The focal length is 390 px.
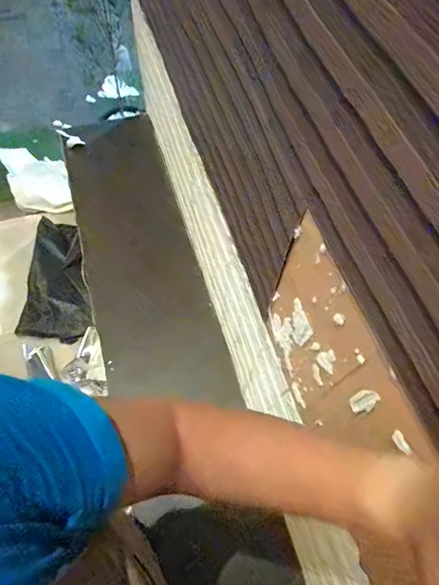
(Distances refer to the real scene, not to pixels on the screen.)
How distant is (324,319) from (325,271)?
0.062 meters

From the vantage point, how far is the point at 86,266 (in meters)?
1.574

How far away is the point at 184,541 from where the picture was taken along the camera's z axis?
0.948m

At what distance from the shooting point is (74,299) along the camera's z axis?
1.617 meters

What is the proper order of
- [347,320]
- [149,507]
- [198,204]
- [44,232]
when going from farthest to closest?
[44,232], [198,204], [149,507], [347,320]

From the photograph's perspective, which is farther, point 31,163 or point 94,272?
point 31,163

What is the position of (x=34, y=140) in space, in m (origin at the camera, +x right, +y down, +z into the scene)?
(-1.078, -0.888, 2.279)

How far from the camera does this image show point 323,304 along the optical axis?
405 millimetres

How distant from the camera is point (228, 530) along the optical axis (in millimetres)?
969

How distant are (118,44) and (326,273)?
5.611 ft

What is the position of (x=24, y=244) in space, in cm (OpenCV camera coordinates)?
(-96.3, -23.7, 192.7)

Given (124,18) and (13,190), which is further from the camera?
(13,190)

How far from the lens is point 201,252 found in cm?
113.7

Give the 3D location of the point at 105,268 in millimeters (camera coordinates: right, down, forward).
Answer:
(-477, -101, 1632)

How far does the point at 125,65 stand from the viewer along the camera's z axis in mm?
1817

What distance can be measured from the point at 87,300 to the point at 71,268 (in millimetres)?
164

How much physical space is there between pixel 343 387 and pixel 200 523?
2.440ft

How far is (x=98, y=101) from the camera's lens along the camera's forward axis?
2.306 metres

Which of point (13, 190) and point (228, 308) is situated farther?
point (13, 190)

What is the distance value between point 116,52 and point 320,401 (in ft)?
5.836

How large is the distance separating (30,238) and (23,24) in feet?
3.720

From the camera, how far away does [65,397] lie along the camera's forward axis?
27.6cm

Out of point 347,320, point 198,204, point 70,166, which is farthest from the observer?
point 70,166
